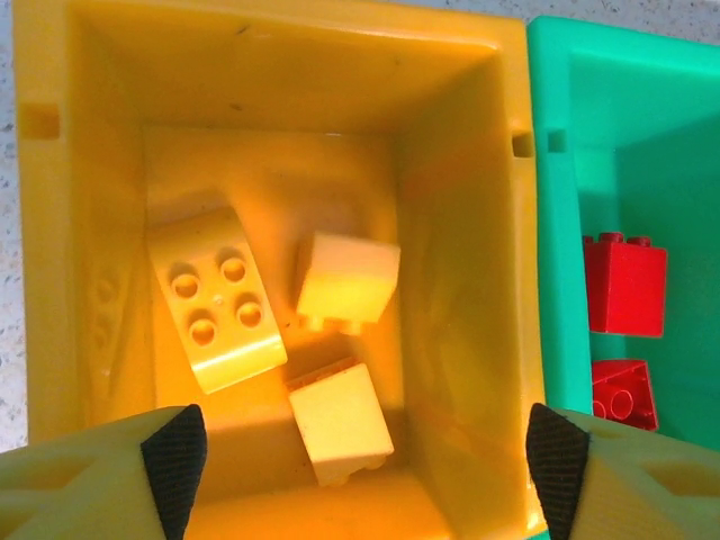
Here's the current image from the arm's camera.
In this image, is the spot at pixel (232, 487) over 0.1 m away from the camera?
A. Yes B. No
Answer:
A. Yes
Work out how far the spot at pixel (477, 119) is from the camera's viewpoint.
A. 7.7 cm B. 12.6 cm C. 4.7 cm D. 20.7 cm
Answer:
B. 12.6 cm
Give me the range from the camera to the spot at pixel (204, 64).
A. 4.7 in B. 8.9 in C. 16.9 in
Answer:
A. 4.7 in
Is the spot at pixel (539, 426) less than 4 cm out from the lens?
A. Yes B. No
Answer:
B. No
